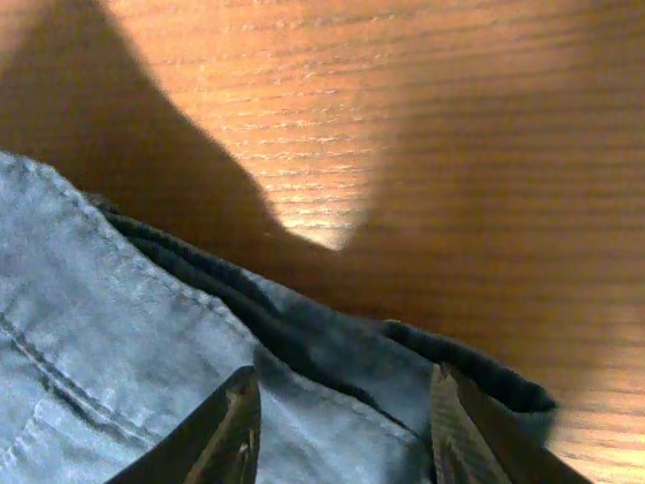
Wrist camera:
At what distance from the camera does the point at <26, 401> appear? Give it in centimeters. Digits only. 12.9
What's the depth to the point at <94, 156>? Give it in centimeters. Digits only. 12.8
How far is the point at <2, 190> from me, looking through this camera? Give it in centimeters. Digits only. 11.8
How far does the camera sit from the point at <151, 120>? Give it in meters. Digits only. 0.121
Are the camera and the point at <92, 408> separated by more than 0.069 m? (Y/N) Y
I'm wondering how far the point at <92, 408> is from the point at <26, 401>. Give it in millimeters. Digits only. 22
